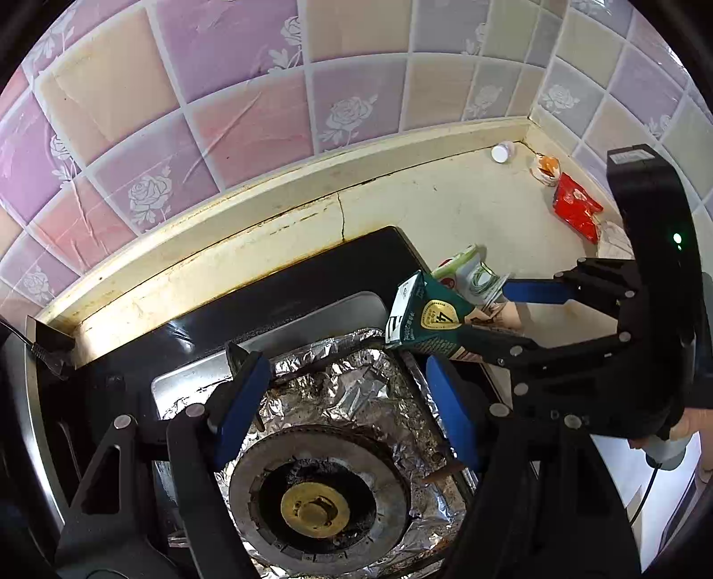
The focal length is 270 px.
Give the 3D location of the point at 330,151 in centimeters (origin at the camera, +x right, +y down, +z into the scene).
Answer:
(-1.9, -13.3, 25.8)

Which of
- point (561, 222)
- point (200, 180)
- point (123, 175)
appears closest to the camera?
point (123, 175)

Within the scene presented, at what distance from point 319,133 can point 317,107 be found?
0.03m

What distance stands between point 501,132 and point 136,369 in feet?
1.75

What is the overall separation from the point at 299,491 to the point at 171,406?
127 mm

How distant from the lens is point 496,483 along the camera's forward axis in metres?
0.04

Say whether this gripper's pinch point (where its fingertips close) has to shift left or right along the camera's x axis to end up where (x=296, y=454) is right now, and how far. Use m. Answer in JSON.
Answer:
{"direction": "left", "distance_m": 0.033}

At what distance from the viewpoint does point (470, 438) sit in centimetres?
6.6

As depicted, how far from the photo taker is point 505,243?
25.7cm

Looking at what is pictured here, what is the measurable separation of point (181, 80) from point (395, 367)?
0.27 meters

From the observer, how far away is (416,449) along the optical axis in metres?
0.17

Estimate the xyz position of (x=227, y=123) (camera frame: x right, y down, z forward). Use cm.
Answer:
(-10.2, -13.4, 18.8)

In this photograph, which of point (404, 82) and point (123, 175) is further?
point (404, 82)

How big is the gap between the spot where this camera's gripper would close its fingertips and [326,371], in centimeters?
7.3

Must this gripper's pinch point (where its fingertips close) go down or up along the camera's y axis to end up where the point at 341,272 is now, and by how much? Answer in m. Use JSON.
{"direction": "up", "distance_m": 0.043}

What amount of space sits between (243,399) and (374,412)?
0.397 ft

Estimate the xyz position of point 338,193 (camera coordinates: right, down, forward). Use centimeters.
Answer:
(-1.2, -9.6, 28.4)

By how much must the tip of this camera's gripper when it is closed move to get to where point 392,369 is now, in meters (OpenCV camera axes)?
(0.032, 0.028, 0.062)

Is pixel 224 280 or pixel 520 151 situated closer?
pixel 224 280

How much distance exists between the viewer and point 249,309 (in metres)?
0.22

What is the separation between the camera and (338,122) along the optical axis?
0.779 ft

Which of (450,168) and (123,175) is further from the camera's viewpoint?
(450,168)

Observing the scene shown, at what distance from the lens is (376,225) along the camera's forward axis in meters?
0.26

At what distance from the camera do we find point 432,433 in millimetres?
173

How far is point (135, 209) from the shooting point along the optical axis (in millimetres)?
200

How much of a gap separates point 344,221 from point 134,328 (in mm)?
247

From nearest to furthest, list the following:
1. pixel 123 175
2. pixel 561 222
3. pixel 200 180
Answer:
pixel 123 175 < pixel 200 180 < pixel 561 222
